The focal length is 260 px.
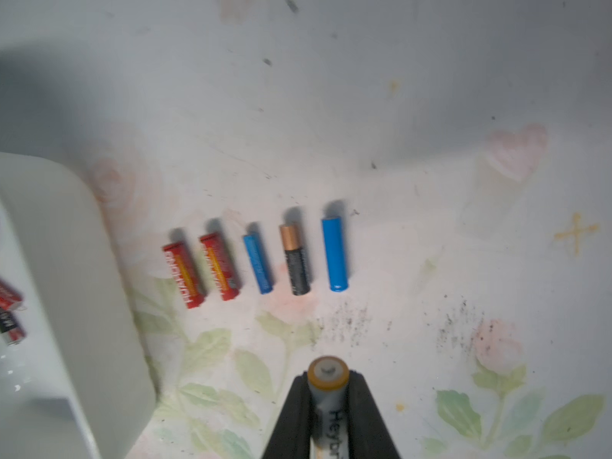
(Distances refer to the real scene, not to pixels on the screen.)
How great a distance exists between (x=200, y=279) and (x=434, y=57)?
0.709 feet

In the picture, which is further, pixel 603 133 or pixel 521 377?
pixel 521 377

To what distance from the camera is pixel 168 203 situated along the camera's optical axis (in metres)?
0.198

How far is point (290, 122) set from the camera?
174 millimetres

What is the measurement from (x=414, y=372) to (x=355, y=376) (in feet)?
0.466

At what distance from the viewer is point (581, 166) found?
152mm

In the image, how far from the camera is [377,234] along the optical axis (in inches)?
7.08

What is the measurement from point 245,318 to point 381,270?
11.3 centimetres

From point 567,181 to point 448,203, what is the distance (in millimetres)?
73

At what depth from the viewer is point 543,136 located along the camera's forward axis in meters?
0.152

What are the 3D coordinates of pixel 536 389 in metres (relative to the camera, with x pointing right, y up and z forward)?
(0.177, -0.114, 0.184)

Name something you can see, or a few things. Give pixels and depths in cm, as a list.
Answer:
- floral table (508, 278): 17.2 cm
- white battery (327, 401): 7.8 cm
- storage box (71, 258): 18.0 cm

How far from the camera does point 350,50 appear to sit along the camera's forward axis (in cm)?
16.0

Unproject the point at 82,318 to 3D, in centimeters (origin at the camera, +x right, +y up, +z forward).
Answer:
(-14.9, -5.6, 17.9)

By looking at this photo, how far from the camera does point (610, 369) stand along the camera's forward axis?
0.173 metres

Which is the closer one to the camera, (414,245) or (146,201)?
(414,245)

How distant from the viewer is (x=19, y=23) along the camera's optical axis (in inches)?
7.41
